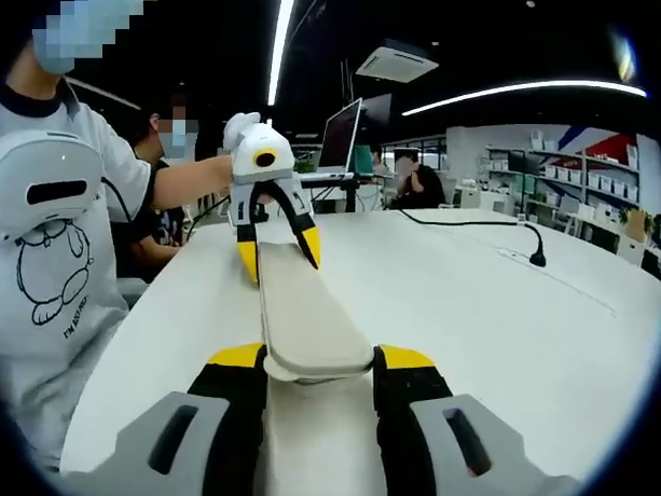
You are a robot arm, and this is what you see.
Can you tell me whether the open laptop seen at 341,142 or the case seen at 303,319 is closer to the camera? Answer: The case is nearer the lens.
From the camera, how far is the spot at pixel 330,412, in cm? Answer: 10.4 centimetres.
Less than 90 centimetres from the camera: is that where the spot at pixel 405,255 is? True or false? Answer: true
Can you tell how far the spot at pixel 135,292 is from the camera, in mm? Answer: Depth: 347 millimetres.
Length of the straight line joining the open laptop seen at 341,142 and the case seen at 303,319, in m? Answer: Estimated: 0.676 metres.
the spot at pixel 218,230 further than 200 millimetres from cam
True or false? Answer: true
